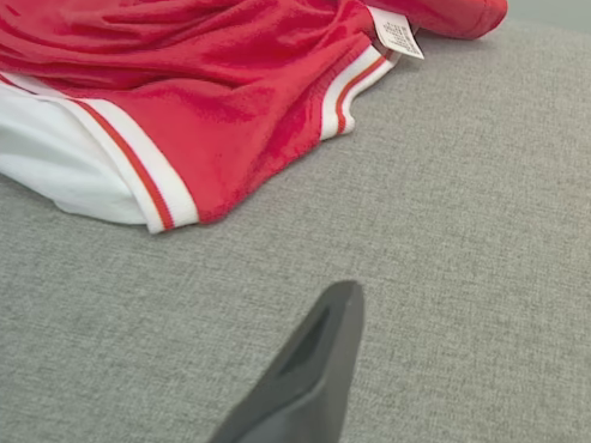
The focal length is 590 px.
Check whether the distance from the camera to point 161,98 is below 19 centimeters.
[1] No [2] Yes
[1] No
Check whether the distance from the camera to point 430,286 is below 9 centimeters.
[1] Yes [2] No
[2] No
Check whether the distance from the camera to point 567,225 is below 30 centimeters.
[1] Yes [2] No
[1] Yes
Check whether the distance from the camera to point 469,143 is below 10 centimeters.
[1] Yes [2] No
[2] No
Check whether the distance from the camera to point 282,237 is below 30 centimeters.
[1] Yes [2] No
[1] Yes
Check whether the distance from the camera to point 469,316 is below 10 centimeters.
[1] Yes [2] No
[2] No
